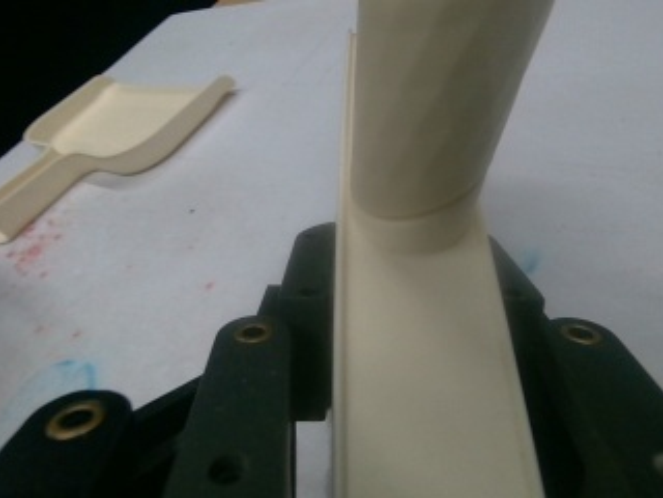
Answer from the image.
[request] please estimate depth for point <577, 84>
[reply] 21.2 cm.
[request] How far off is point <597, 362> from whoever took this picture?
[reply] 6.3 cm from the camera.
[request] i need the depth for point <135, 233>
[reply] The camera is 26.4 cm from point <135, 233>.
